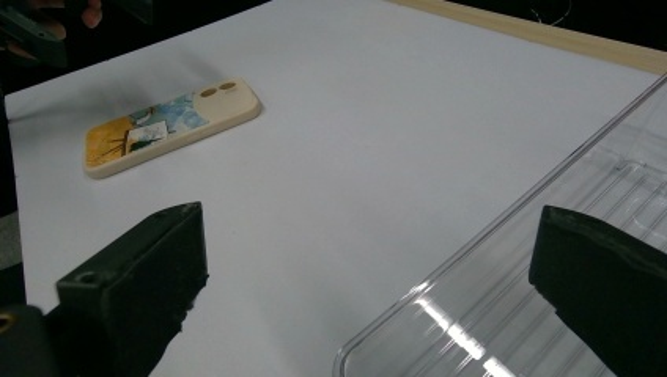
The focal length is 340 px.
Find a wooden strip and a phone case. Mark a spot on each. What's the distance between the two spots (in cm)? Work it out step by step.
Wooden strip: at (642, 58), depth ≈ 32.2 cm
Phone case: at (142, 135), depth ≈ 33.0 cm
Gap in the image plane ≈ 48.3 cm
Depth gap = 33.0 - 32.2 = 0.8 cm
Total distance = sqrt(gap in the image plane^2 + depth gap^2) = sqrt(48.3^2 + 0.8^2) = 48.3 cm
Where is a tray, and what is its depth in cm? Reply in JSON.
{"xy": [474, 325], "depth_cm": 17.7}
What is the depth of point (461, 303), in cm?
18.6
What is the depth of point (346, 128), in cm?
30.8
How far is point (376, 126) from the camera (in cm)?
30.3
